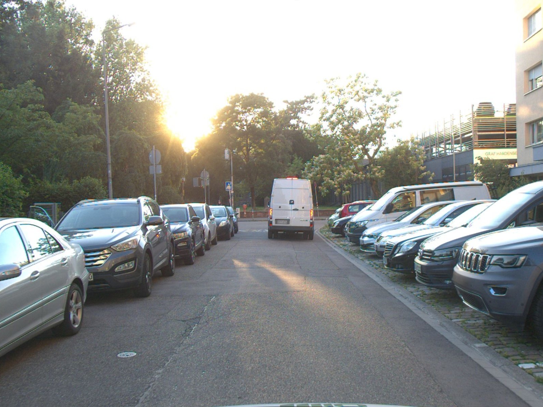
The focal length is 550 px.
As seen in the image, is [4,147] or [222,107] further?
[222,107]

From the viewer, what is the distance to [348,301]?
28.3 ft

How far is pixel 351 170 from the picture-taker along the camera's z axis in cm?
4911

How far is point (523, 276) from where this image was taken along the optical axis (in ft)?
17.6

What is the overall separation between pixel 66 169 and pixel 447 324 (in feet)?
83.5

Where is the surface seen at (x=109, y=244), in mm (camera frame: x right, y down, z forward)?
(-2574, 613, 8840)

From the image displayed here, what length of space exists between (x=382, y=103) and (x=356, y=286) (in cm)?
4257

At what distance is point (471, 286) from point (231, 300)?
12.6 feet

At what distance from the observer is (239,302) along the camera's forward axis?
8381mm

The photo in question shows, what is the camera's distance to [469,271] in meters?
6.37

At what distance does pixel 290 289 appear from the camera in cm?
963

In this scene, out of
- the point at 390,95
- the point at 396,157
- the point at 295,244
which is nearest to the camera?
the point at 295,244

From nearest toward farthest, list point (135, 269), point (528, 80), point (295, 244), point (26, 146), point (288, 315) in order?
point (288, 315), point (135, 269), point (295, 244), point (26, 146), point (528, 80)

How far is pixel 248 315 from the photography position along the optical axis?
24.6ft

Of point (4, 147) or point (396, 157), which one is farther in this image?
point (396, 157)

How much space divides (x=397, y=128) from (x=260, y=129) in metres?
22.8

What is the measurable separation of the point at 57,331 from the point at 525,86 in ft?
97.2

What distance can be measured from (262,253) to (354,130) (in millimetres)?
34339

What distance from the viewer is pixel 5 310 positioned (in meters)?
5.02

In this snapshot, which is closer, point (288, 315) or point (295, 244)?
point (288, 315)

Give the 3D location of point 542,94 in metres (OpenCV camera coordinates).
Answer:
(13.89, -5.30, 27.47)

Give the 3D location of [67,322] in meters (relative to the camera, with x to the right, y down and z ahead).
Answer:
(-2.44, 1.35, 6.67)

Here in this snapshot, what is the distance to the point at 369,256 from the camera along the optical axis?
15.8m
